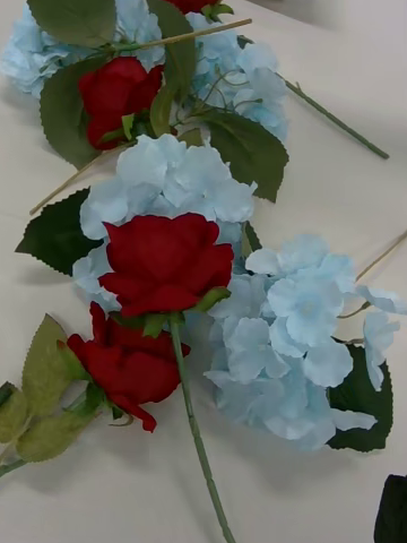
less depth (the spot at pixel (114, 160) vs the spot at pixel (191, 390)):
The spot at pixel (191, 390).
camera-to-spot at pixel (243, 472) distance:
33.5cm.
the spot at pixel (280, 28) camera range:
60.4cm.
